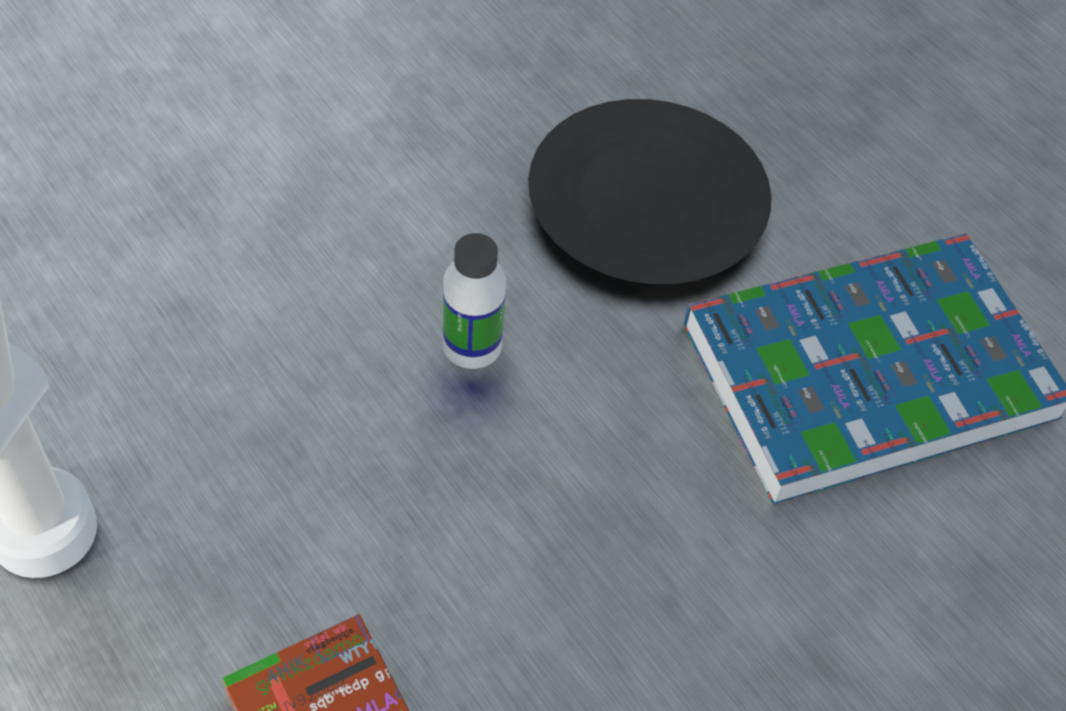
[request] So how far is the plate at pixel 650,191 from the book at pixel 873,365?
[reply] 239mm
[request] Need depth of the spot at 31,223 from the camera.
[reply] 1109mm
[request] Which of the two, the bottle at pixel 474,303 or the plate at pixel 650,191, is further from the camera?
[reply] the plate
[request] So how far away from us is the book at pixel 873,365 in this picture?
[reply] 1044mm
[request] Quick one: depth of the spot at 674,347?
[reply] 1077mm
[request] depth from camera for the spot at 257,55
[reply] 1227mm
[request] In terms of distance to the camera, which is greater: the spot at 669,283 or the spot at 518,657?
[reply] the spot at 669,283
[request] What is the distance between the camera and the spot at 350,218?
[reply] 1130mm
